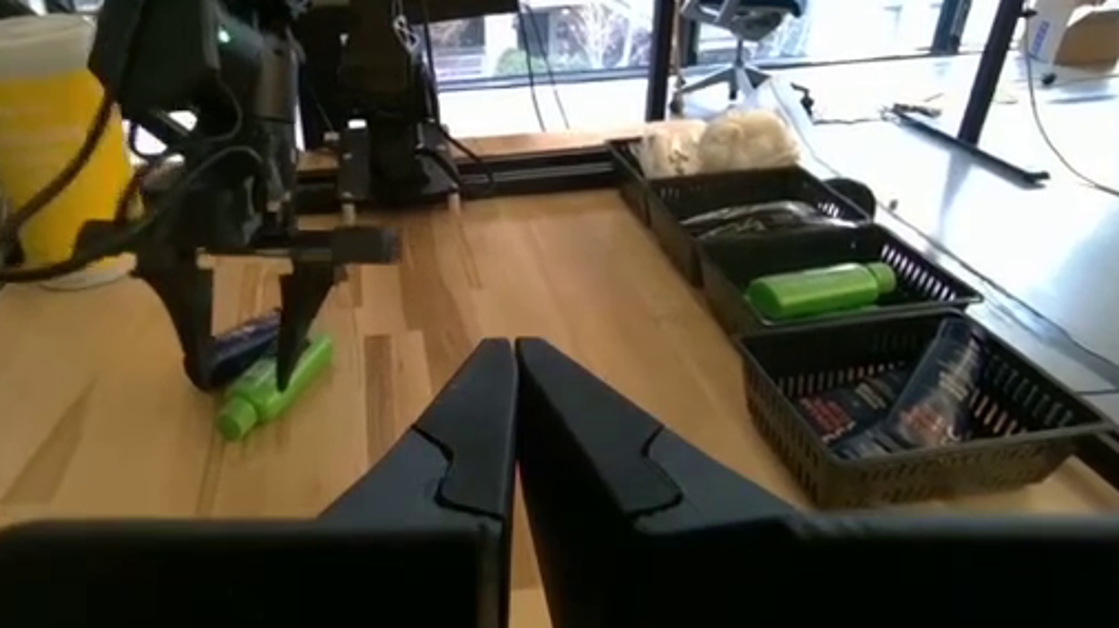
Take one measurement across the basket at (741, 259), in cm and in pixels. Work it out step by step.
Physical size ≈ 15.8 cm
Edge pixels: (704, 290), (932, 262)
Size in the image = √((932 − 704)² + (290 − 262)²) = 230 px
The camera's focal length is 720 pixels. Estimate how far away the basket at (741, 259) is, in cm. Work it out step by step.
Depth = focal length × physical size / size in the image = 720 × 15.8 / 230 = 49.5 cm
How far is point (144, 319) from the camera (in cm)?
57.4
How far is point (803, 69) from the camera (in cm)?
373.4
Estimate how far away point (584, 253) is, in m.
0.65
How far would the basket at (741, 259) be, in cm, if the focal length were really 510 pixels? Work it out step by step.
Depth = focal length × physical size / size in the image = 510 × 15.8 / 230 = 35.0 cm
